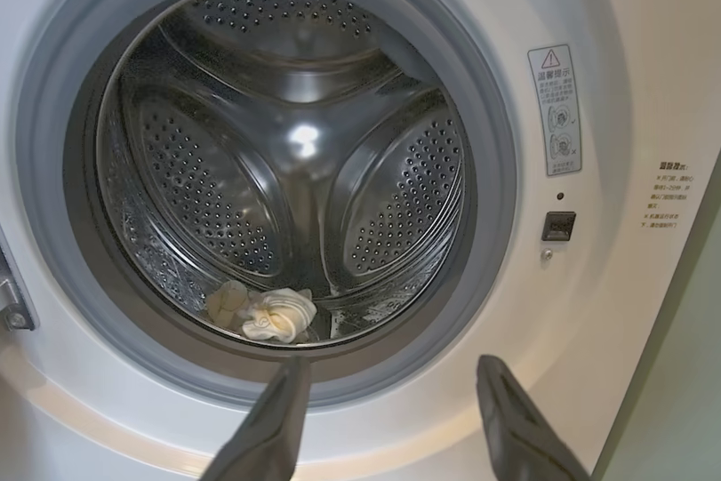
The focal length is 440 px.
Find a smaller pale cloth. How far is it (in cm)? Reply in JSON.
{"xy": [278, 312], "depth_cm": 42.8}
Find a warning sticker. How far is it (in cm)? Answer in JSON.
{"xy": [551, 66], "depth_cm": 25.9}
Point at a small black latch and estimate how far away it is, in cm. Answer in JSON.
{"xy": [559, 219], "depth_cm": 31.2}
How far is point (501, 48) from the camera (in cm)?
25.1
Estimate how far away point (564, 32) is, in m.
0.248
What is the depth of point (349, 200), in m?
0.597
